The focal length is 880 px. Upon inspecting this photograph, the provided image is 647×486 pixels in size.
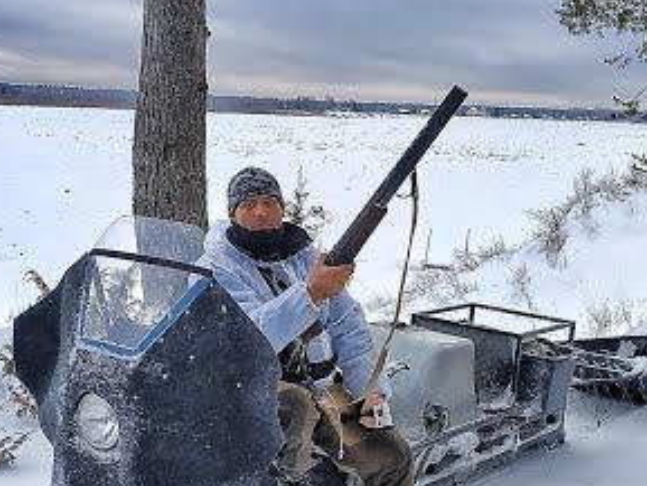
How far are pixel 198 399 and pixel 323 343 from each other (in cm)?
84

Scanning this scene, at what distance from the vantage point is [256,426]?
11.2ft

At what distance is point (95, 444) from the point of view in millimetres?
3522

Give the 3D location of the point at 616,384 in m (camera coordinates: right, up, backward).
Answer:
(2.27, -1.09, -6.62)

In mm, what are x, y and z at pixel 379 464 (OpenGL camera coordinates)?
(246, -973, -3820)

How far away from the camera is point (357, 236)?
11.6 feet

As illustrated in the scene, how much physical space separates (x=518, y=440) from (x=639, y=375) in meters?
1.67

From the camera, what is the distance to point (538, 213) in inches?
692

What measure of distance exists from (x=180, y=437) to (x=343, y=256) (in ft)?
3.10

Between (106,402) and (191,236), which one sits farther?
(191,236)

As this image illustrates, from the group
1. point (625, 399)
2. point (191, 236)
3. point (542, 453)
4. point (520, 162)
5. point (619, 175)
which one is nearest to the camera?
point (191, 236)

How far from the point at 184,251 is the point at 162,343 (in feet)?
2.90

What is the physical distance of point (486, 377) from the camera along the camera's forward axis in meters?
5.65

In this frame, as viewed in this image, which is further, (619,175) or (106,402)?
(619,175)

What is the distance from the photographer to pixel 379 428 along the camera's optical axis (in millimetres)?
3867

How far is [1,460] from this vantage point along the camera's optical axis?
5336 millimetres

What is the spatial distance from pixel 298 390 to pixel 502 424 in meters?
1.85

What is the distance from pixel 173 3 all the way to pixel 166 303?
10.4ft

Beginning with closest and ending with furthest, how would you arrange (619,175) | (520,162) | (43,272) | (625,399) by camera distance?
(625,399) < (43,272) < (619,175) < (520,162)

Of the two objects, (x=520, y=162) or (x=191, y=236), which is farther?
(x=520, y=162)

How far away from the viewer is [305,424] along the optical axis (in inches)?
151

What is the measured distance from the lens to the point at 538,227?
1751 cm

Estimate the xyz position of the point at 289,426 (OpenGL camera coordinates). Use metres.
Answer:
(-0.14, -0.80, -3.81)
